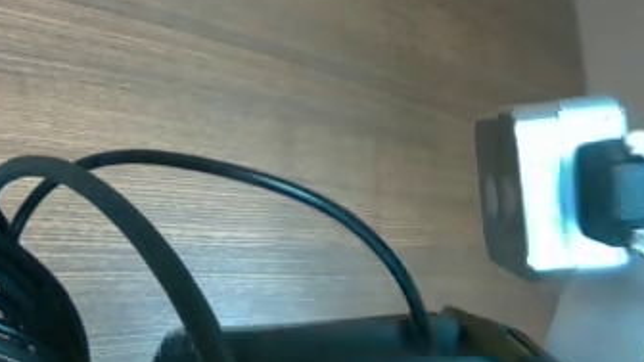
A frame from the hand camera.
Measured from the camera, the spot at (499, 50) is 755 mm away.
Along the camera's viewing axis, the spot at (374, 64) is 585 mm out.
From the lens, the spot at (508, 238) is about 150 mm away.
